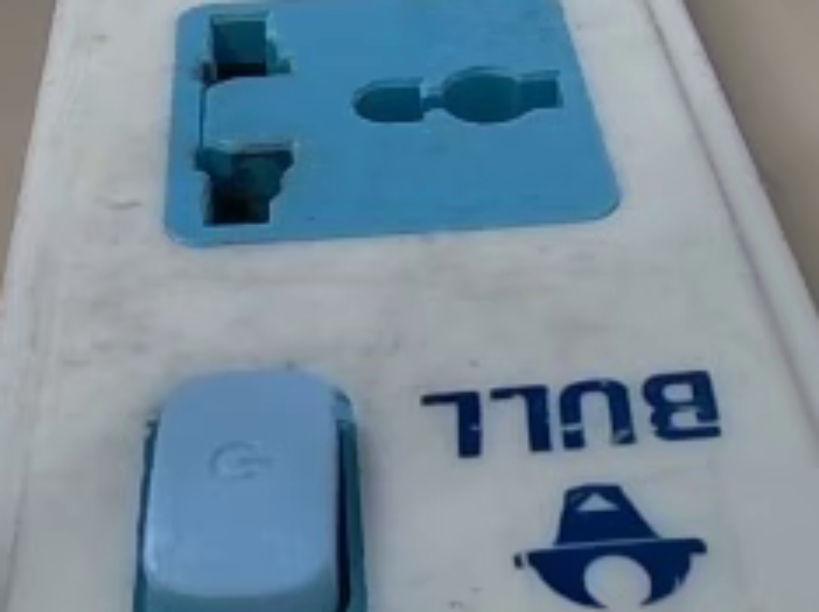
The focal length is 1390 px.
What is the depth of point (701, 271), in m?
0.086
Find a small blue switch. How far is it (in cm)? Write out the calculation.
Position in the image: (239, 550)
Opposite edges: (145, 512), (344, 512)
Span in pixels = 344 - 145 = 199 px
Physical span ~ 1.0 cm
Distance from the camera = focal length * physical span / span in pixels = 1390 * 1.0 / 199 = 7.0 cm
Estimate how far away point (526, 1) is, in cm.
11.2
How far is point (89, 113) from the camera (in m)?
0.105
